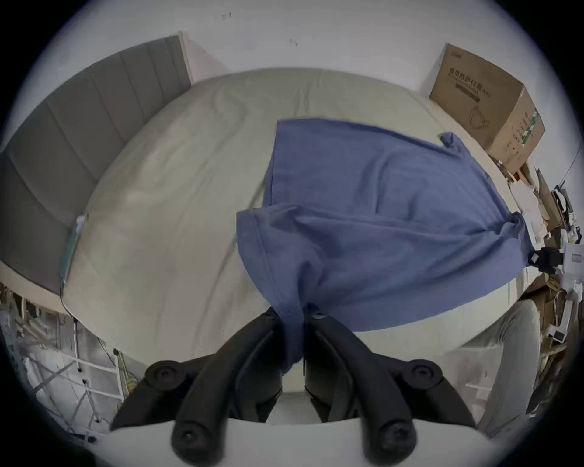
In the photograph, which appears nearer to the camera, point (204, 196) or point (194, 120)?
point (204, 196)

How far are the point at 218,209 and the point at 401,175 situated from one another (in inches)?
11.05

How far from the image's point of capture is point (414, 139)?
281mm

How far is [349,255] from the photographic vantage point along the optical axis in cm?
18.4

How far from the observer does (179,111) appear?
0.385 meters

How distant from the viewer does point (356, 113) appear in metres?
0.334

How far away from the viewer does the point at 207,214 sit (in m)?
0.200

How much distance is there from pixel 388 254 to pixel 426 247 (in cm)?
6.2

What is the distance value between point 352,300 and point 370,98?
603mm

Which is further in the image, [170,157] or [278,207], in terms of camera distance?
[170,157]

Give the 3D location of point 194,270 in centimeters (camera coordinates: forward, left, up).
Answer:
(16.9, 10.8, -4.0)

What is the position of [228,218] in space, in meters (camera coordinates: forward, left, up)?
(0.197, 0.077, 0.019)

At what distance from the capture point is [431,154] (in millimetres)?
263

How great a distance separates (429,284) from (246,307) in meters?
0.224

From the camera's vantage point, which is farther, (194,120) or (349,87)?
(349,87)

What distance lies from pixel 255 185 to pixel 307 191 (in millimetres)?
68

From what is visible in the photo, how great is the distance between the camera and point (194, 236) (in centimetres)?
18.7

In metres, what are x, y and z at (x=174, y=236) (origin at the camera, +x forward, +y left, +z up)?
(0.187, 0.150, -0.003)

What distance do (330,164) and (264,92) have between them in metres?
0.378

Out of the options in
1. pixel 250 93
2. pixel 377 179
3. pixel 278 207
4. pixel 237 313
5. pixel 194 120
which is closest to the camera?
pixel 237 313

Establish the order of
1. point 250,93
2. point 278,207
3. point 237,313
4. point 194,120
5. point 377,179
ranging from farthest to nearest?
point 250,93 > point 194,120 > point 377,179 > point 278,207 > point 237,313

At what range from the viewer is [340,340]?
65mm

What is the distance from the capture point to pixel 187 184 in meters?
0.225
